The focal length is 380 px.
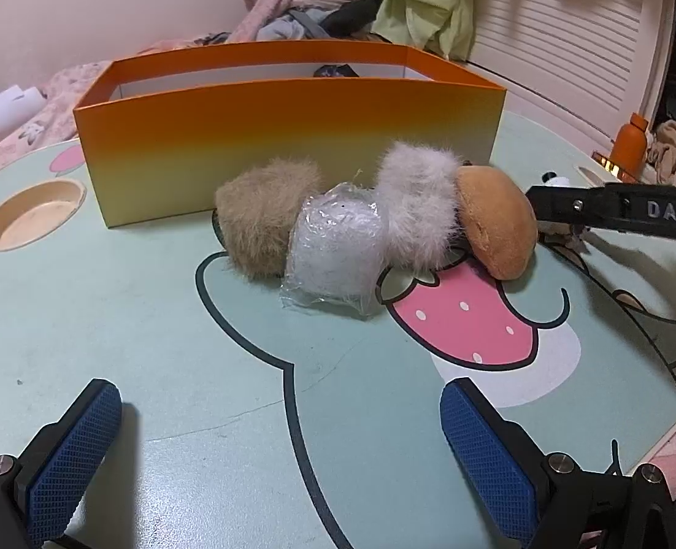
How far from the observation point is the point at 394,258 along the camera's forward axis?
0.163 meters

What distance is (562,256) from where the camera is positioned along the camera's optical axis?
20.1cm

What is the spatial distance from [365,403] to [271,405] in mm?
32

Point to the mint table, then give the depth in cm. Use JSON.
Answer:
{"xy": [99, 324], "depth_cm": 13.0}

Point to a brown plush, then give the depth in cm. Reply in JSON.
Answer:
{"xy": [497, 229], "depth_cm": 15.9}

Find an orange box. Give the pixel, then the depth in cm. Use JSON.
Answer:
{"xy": [289, 127], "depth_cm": 17.3}

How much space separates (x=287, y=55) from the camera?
264mm

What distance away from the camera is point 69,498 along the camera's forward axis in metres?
0.062

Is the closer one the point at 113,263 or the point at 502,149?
the point at 113,263

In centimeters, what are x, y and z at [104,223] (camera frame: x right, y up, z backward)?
(-12.7, 2.9, -17.8)

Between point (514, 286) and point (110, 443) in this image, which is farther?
point (514, 286)

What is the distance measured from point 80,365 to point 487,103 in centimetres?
25.4

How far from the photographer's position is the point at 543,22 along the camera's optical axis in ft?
2.192

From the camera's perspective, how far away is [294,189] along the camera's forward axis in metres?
0.151

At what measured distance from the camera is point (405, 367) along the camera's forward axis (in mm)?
135

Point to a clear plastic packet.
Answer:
[338,250]

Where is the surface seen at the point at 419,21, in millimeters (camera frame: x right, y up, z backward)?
(252, 685, -853)

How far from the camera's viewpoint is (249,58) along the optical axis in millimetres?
257

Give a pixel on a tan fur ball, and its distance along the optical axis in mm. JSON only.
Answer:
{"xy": [267, 222], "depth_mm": 141}

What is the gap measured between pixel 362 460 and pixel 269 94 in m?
0.153

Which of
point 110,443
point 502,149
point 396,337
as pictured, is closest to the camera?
point 110,443

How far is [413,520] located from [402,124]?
7.29 inches

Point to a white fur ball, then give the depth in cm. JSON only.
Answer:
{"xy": [418, 204], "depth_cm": 16.0}
